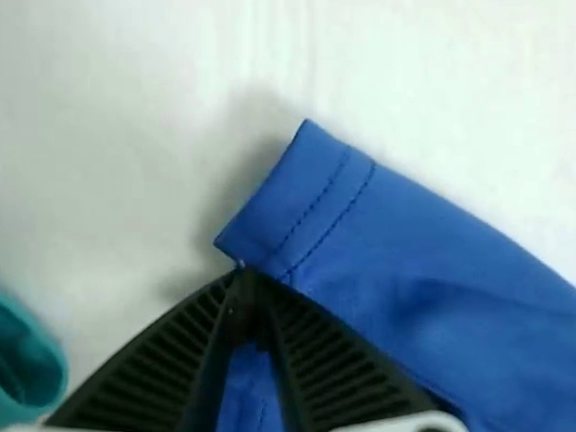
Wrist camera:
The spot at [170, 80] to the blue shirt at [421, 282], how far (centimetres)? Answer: 8.1
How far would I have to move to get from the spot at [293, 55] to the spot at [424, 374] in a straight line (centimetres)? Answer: 8.9
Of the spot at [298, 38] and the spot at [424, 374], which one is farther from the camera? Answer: spot at [424, 374]
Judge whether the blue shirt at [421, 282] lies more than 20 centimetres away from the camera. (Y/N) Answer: N.
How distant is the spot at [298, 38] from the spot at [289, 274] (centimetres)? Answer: 5.7
